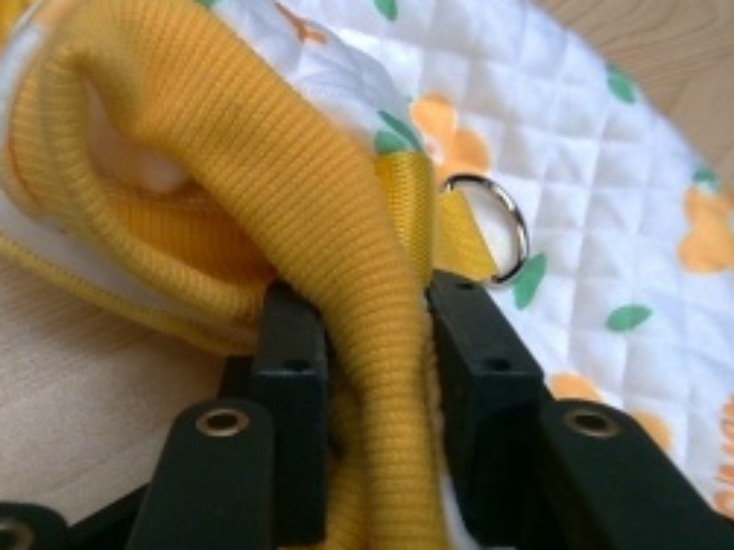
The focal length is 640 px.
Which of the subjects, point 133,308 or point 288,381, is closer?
point 288,381

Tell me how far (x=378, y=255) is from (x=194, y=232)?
0.03 m

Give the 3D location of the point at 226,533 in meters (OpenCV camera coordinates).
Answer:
(-0.012, 0.023, 0.054)

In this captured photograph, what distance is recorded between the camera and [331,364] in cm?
9.3

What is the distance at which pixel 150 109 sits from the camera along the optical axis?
8.6 centimetres

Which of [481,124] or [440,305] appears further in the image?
[481,124]

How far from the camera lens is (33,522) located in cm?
5.7

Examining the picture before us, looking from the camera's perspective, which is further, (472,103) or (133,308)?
(472,103)

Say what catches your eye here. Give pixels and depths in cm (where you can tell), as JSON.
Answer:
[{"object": "metal ring", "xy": [489, 223]}, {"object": "quilted cloth", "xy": [621, 229], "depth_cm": 14.9}]

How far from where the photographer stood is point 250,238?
0.10m

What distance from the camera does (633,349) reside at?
133 mm

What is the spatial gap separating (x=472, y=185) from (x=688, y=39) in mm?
116

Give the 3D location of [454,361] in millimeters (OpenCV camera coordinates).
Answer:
(11, 11, 83)

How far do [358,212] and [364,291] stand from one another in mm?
11

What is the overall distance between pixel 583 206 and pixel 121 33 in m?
0.11

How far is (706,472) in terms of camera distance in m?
0.12

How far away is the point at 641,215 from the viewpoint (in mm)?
150

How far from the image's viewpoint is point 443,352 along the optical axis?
0.09m
